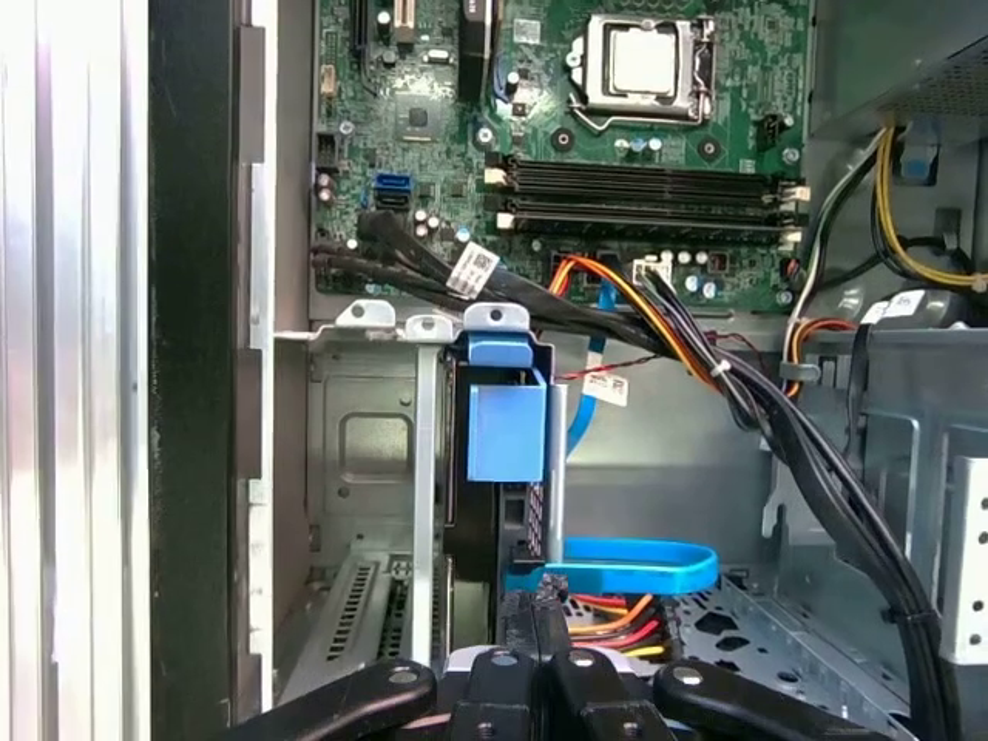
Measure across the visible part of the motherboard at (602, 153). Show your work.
Physical size ~ 24.2 cm
Opposite edges: (316, 151), (802, 156)
Apparent size = sqrt((802 - 316)**2 + (156 - 151)**2) = 486 px
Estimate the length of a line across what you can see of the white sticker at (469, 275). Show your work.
Physical size ~ 2.1 cm
Opposite edges: (458, 294), (485, 249)
Apparent size = sqrt((485 - 458)**2 + (294 - 249)**2) = 52 px
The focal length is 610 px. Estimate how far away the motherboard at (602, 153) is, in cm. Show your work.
Distance = focal length * physical size / apparent size = 610 * 24.2 / 486 = 30.4 cm
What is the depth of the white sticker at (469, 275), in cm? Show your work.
Distance = focal length * physical size / apparent size = 610 * 2.1 / 52 = 24.6 cm
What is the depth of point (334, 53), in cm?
28.9
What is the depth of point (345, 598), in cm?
26.5
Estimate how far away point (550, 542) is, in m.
0.18
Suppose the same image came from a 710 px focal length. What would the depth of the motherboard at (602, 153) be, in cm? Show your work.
Distance = focal length * physical size / apparent size = 710 * 24.2 / 486 = 35.4 cm
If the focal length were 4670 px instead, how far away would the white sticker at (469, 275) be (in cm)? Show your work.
Distance = focal length * physical size / apparent size = 4670 * 2.1 / 52 = 188.6 cm
